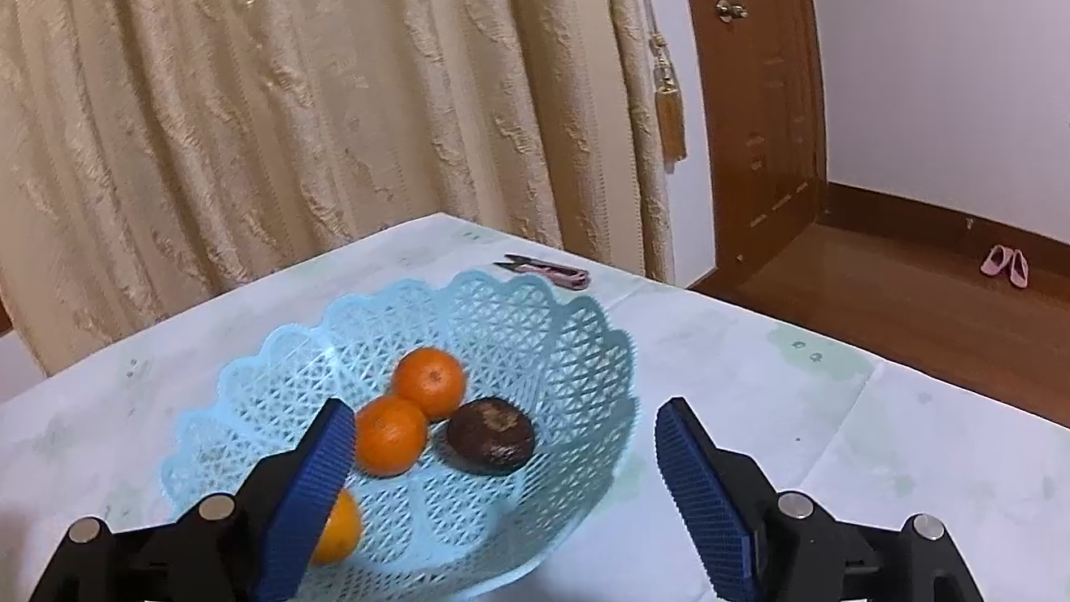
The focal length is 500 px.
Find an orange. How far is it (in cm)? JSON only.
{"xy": [391, 425], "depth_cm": 21.1}
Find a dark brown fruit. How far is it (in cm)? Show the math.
Position in the image: (490, 436)
Endpoints: (458, 458), (526, 414)
Apparent size = sqrt((526 - 458)**2 + (458 - 414)**2) = 81 px
Real size ~ 3.6 cm
Depth = focal length * real size / apparent size = 500 * 3.6 / 81 = 22.2 cm
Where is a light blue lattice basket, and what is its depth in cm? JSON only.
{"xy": [445, 535], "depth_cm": 18.8}
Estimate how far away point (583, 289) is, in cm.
35.6
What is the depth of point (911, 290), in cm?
137.7
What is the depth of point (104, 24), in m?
0.479
